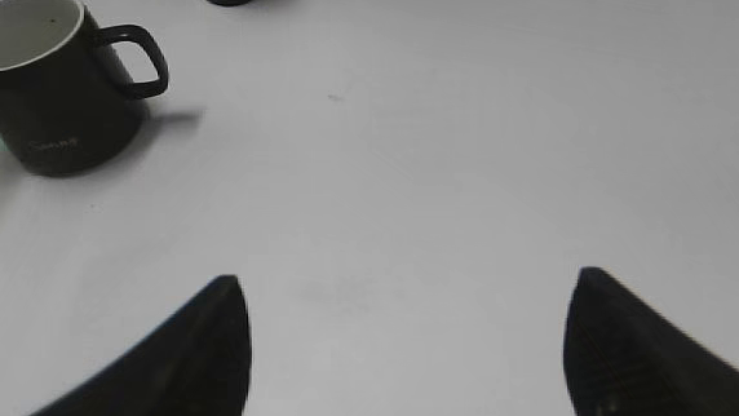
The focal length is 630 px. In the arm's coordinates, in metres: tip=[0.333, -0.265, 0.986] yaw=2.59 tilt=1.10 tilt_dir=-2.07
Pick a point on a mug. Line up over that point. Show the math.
Mug: pixel (72, 109)
Going straight down, the gripper lands: below the picture
Error right in the picture ≈ -0.215 m
Error up in the picture ≈ 0.228 m
Picture right, in the arm's axes = (cos(yaw), sin(yaw)) = (cos(2.59), sin(2.59)) = (-0.852, 0.524)
Picture up, in the arm's axes = (-sin(yaw), cos(yaw)) = (-0.524, -0.852)
Move = error right × picture right + error up × picture up = -0.215 × (-0.852, 0.524) + 0.228 × (-0.524, -0.852) = (0.064, -0.307) m
New position = tip + move = (0.333, -0.265) + (0.064, -0.307) = (0.397, -0.572) m
Length of the move = √(0.064² + (-0.307)²) = 0.314 m
Lined up to begin with (within 0.02 m)? 0.314 ≥ 0.02, so no
